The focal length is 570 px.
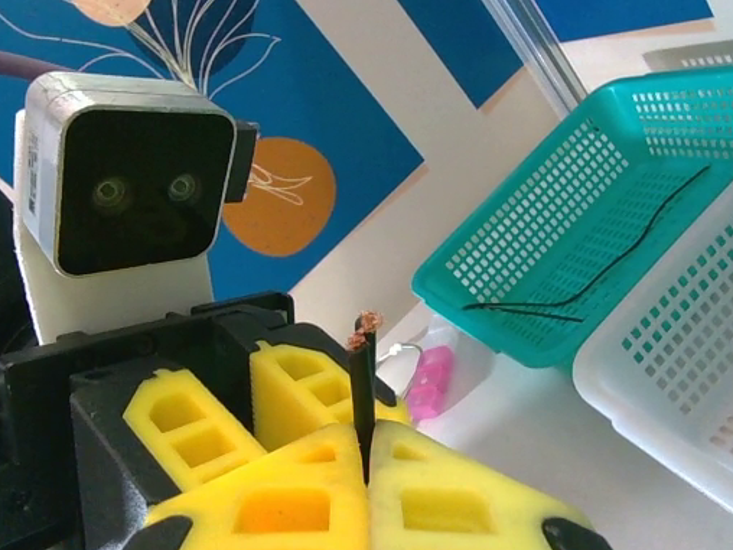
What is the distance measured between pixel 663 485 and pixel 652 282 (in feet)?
0.482

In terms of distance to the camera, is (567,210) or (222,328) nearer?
(222,328)

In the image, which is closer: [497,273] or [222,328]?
[222,328]

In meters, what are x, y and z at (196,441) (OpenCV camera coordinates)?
(-0.033, 0.033, 0.113)

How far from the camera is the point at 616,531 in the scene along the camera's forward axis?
0.413 metres

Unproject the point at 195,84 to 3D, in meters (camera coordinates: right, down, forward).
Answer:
(-0.215, -0.239, 0.698)

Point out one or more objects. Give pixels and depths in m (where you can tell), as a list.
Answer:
- thin black twin cable [362, 364]
- teal basket [579, 195]: 0.672 m

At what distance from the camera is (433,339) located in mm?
696

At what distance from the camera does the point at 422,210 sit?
0.837 metres

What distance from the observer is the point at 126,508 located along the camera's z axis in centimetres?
10.3

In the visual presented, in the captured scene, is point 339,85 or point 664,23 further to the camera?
point 339,85

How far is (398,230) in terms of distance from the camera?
0.834 m

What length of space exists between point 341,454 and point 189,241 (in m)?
0.092

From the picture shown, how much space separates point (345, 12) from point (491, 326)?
18.64 inches

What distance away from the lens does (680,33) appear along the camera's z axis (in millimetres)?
614

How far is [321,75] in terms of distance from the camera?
2.433 feet

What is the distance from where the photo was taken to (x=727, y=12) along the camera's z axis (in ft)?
1.800

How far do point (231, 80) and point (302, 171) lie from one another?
14.8 cm
